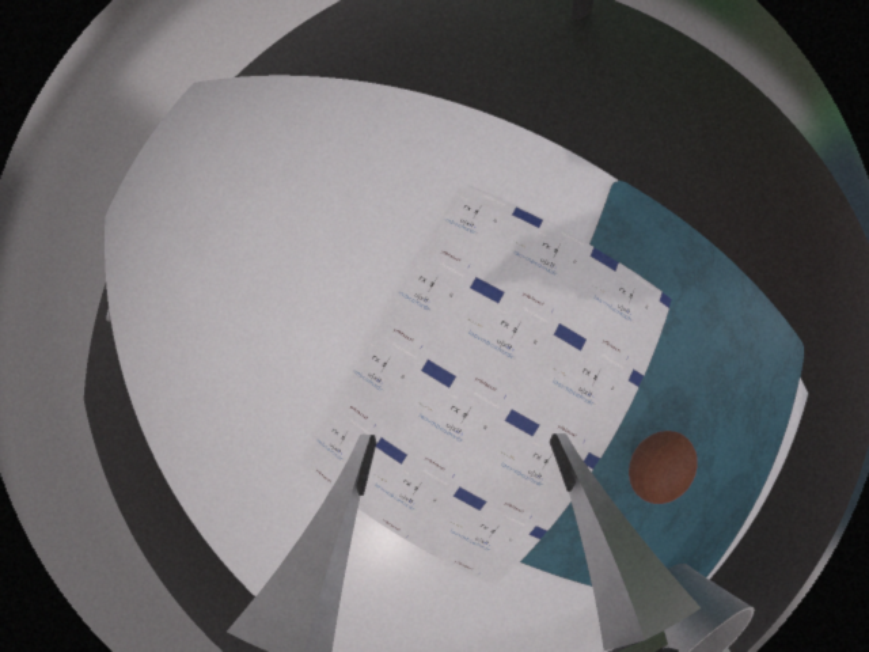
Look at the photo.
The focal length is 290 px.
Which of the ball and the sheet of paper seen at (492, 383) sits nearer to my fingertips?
The sheet of paper.
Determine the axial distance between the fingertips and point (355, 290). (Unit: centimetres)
15.3 cm.
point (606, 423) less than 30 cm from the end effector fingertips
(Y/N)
Y.
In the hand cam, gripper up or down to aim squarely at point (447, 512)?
Down.
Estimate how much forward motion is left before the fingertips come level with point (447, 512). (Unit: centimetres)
4.2 cm.
